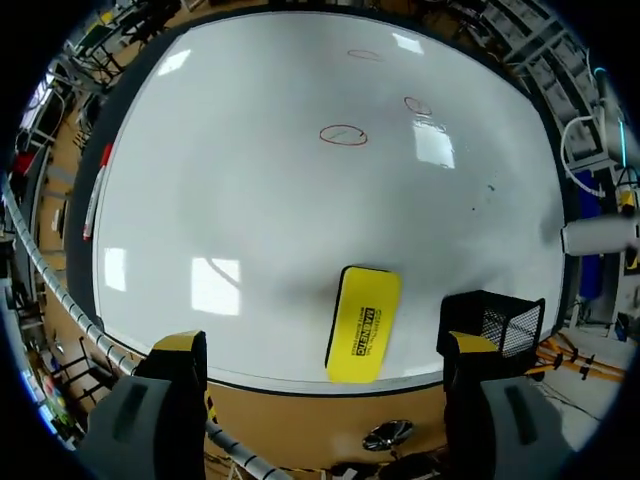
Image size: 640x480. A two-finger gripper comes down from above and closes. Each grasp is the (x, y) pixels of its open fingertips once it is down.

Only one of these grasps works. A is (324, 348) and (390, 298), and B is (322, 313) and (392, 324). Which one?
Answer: B

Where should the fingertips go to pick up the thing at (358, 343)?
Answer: [[320, 320], [392, 327]]

